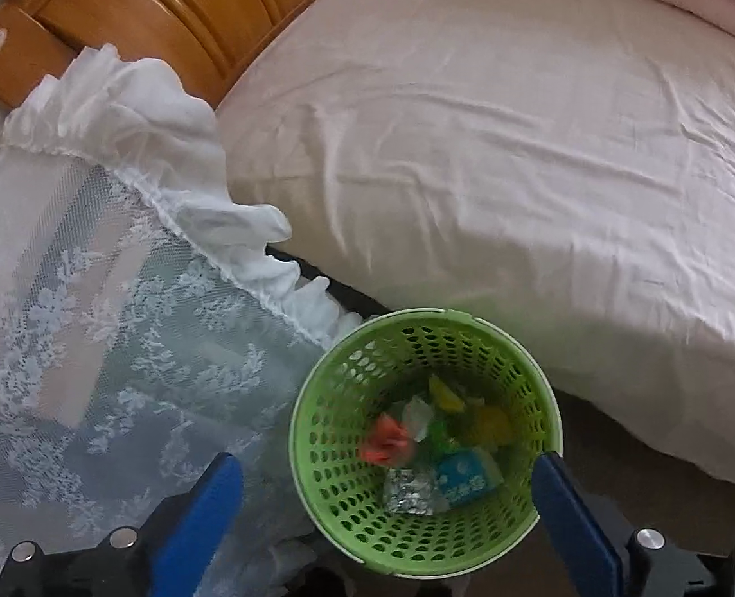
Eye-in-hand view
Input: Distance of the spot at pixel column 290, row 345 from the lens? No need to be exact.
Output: approximately 38 cm
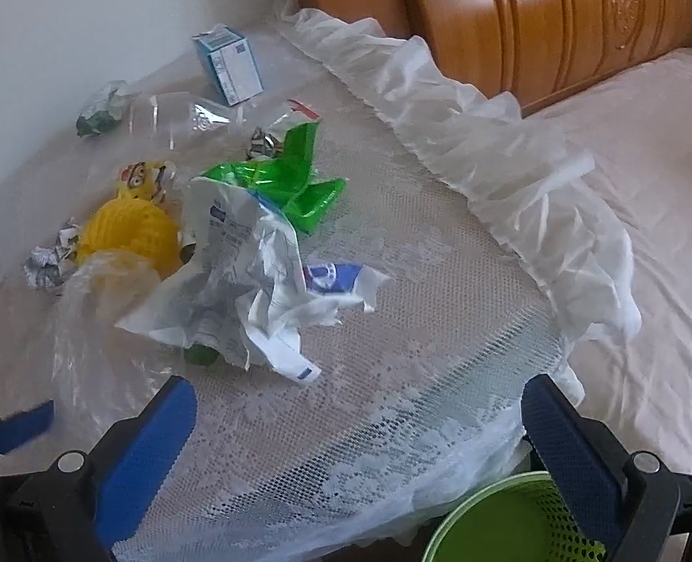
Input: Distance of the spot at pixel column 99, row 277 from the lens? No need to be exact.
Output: approximately 19 cm
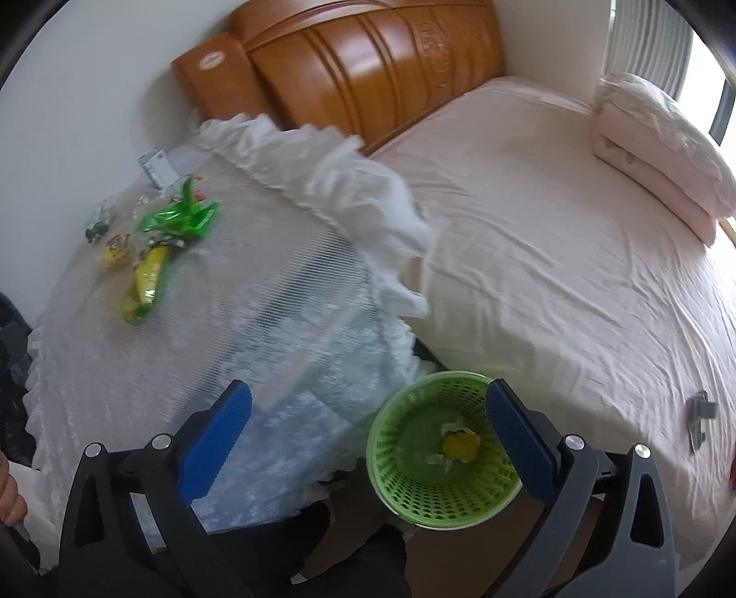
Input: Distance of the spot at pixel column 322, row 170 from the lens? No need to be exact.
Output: approximately 25 cm
